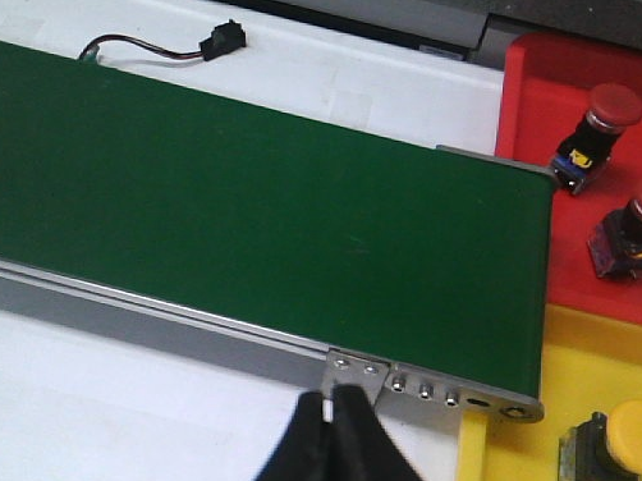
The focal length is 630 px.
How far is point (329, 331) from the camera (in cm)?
32.9
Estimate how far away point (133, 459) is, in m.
0.354
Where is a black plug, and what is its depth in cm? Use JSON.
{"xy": [225, 39], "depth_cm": 51.8}
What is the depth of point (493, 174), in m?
0.393
